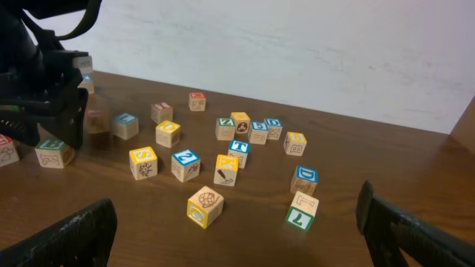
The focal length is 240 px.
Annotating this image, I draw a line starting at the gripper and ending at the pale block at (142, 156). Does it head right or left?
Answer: left
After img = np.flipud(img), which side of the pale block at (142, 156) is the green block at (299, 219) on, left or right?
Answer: right
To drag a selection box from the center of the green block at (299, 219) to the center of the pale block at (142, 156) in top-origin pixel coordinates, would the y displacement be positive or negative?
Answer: negative
